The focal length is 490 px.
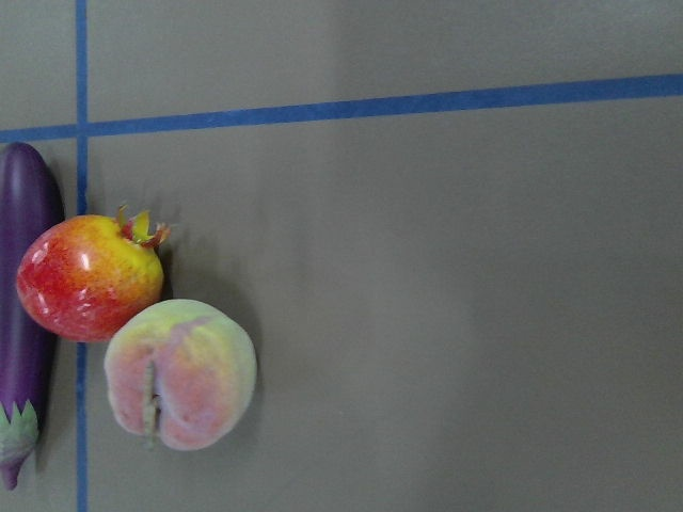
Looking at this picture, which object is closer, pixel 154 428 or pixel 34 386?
pixel 154 428

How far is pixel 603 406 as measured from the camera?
0.787ft

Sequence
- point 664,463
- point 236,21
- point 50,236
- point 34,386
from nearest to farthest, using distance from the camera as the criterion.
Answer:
1. point 664,463
2. point 50,236
3. point 236,21
4. point 34,386

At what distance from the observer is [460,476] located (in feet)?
0.87

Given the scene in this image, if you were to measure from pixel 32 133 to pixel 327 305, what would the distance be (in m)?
0.26

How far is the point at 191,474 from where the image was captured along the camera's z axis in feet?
1.06

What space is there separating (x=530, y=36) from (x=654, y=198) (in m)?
0.10

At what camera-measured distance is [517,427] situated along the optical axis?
254 millimetres

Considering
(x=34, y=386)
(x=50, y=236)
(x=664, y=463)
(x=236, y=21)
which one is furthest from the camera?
(x=34, y=386)

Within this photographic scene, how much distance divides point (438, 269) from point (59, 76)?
30.5 centimetres

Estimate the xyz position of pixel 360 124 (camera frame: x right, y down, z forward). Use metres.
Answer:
(0.010, -0.074, 0.279)

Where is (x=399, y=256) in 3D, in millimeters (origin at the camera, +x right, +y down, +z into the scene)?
(32, 1, 273)

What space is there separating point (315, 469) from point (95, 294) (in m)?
0.16

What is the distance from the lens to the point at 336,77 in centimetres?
28.4

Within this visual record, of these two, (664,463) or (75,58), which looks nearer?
(664,463)

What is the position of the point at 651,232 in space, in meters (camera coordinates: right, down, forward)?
(0.146, -0.010, 0.231)

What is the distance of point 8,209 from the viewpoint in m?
0.33

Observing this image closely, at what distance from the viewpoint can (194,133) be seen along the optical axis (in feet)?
1.04

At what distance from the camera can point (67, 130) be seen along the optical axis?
0.35 metres

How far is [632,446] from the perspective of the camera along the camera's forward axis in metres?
0.24

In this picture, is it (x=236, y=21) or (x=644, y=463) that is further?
(x=236, y=21)

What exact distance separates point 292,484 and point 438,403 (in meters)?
0.10

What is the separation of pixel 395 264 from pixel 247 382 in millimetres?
103
